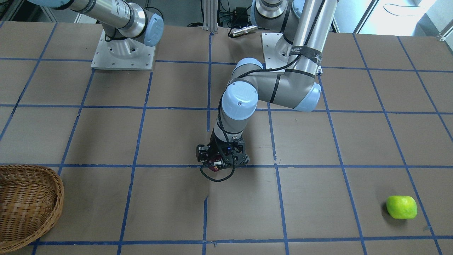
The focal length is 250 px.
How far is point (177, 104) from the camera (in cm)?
97.6
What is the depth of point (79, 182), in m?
0.803
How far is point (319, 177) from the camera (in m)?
0.855
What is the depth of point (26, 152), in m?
0.844
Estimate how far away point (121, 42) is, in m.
1.011
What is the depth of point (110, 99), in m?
0.975
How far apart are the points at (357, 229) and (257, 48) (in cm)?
83.1
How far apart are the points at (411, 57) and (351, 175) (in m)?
0.734
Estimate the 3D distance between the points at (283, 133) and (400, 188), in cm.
43.3
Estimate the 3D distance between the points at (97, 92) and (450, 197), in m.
1.336
